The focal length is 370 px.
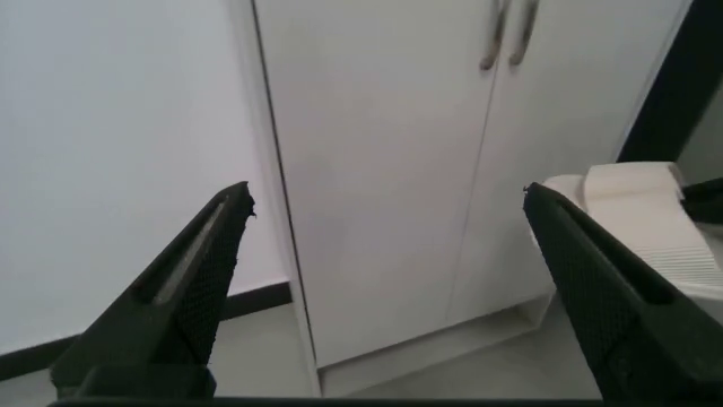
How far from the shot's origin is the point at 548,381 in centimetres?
70.0

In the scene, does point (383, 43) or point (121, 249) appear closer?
point (383, 43)

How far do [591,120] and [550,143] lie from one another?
0.216 ft

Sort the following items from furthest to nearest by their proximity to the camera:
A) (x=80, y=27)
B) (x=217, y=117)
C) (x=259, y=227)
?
1. (x=259, y=227)
2. (x=217, y=117)
3. (x=80, y=27)

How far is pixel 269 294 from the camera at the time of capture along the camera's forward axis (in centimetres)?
76.0

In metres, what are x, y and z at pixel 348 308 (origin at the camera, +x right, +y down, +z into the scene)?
(-0.018, 0.138, 0.508)

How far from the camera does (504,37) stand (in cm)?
35.7

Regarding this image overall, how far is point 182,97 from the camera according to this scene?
50.9 centimetres

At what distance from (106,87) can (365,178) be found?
1.212 ft

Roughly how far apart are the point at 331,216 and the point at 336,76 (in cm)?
14.9

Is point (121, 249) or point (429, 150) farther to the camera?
point (121, 249)

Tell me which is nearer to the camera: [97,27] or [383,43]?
[383,43]

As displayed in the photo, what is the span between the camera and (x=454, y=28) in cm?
33.1

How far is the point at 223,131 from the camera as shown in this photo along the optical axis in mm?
551

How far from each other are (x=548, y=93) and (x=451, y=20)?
0.17m

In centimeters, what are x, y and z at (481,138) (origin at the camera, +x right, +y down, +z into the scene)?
(14.0, -8.2, 42.3)

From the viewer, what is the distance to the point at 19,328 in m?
0.60

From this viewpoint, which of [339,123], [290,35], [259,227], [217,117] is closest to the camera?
[290,35]

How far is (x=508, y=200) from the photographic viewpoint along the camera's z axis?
507 millimetres

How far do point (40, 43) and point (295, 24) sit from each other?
1.201 ft

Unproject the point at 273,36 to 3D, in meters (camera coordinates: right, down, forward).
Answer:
(-0.066, -0.130, 0.273)

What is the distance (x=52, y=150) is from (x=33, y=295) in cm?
26.2

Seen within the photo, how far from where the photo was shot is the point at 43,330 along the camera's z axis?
619 millimetres
